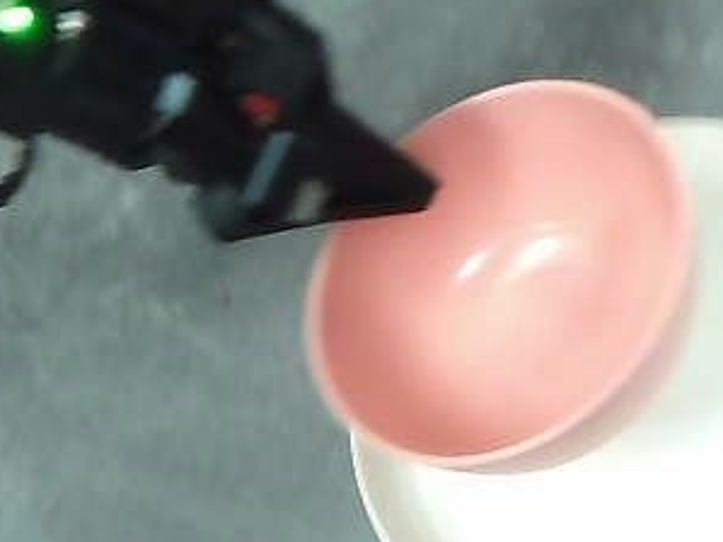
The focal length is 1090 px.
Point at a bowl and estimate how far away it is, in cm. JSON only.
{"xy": [489, 330], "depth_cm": 36.6}
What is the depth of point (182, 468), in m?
0.421
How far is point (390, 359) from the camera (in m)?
0.357
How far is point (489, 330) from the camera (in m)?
0.366
